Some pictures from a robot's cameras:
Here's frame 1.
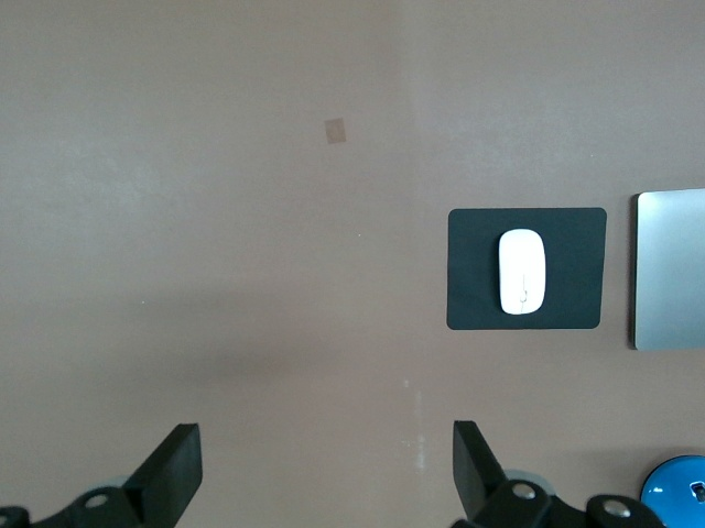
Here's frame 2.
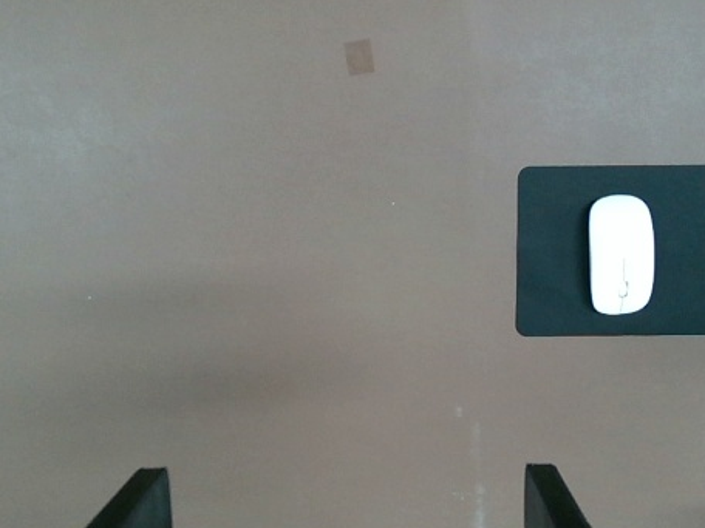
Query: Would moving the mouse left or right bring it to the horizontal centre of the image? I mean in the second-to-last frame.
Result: Left.
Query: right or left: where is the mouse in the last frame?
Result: Right.
